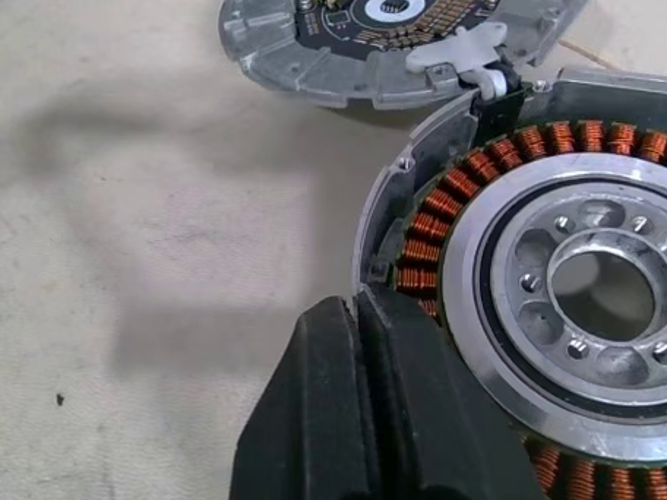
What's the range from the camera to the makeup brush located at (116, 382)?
No makeup brush in view, so I can't say.
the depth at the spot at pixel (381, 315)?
That's 8.1cm.
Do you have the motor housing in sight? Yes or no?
Yes
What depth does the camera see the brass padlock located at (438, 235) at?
I don't see any brass padlock in this image.
